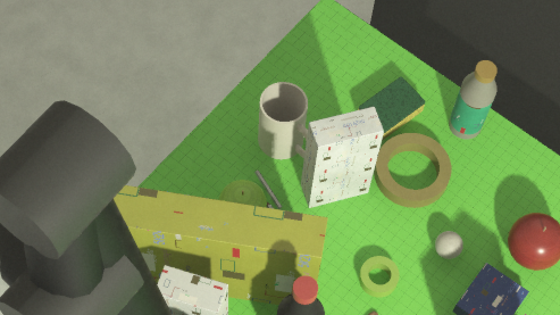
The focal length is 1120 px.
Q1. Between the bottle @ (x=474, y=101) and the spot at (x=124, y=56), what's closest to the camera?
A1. The closer one is the bottle @ (x=474, y=101).

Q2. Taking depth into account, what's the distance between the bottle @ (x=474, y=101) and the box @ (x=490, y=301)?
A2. Roughly 0.9 feet.

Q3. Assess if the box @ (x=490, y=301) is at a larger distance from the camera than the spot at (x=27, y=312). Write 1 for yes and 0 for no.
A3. 1

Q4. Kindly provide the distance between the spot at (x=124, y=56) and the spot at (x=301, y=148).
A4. roughly 4.3 feet

